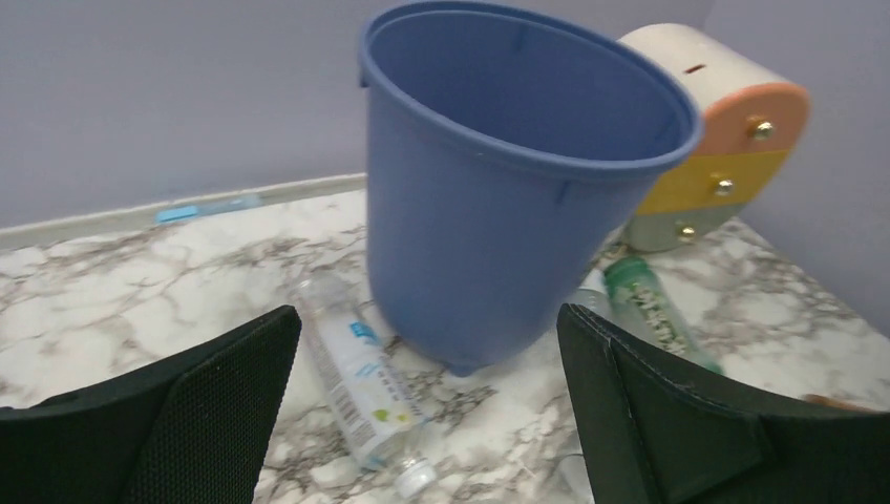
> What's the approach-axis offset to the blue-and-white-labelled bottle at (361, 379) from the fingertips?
7.7 cm
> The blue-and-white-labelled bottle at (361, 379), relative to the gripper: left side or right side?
left
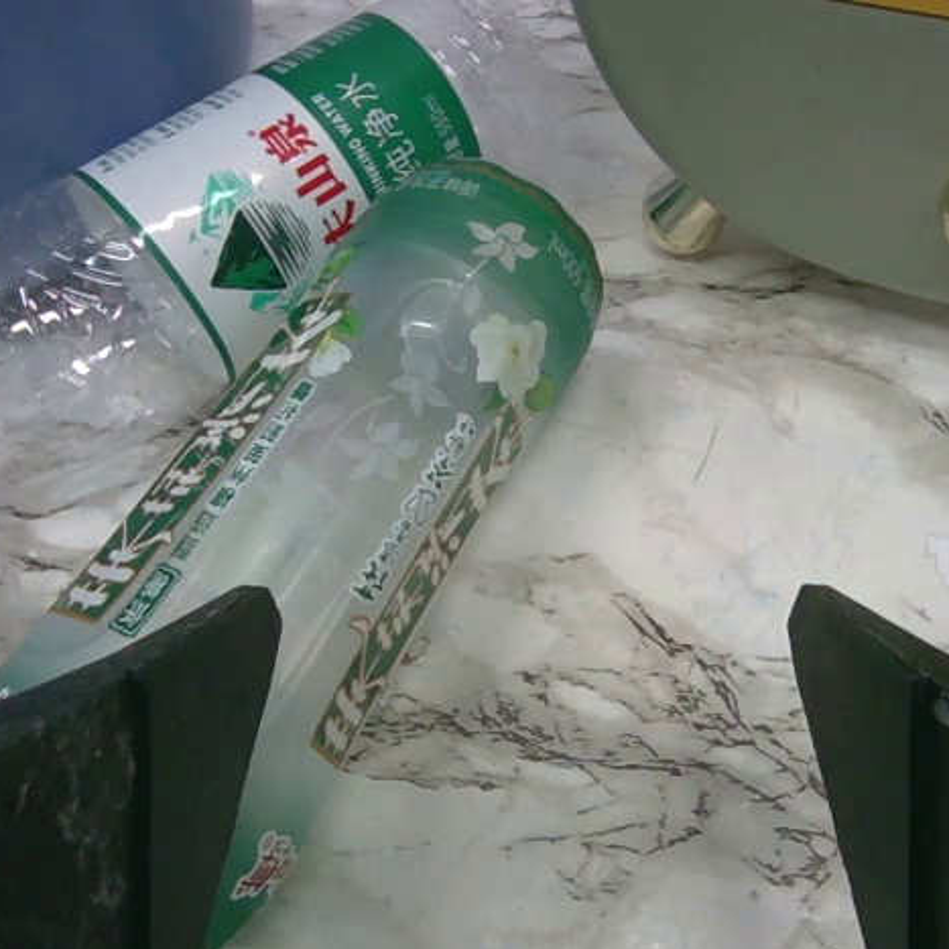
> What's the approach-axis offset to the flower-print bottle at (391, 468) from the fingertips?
3.2 cm
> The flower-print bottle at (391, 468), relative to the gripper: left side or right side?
left
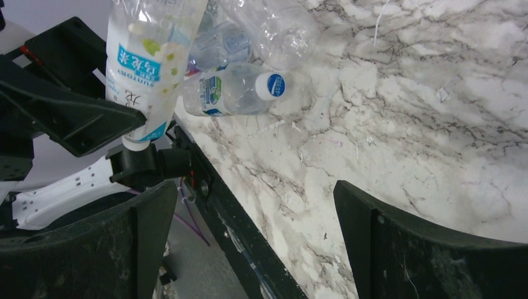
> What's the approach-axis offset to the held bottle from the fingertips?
10.0 cm
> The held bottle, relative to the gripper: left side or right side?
left
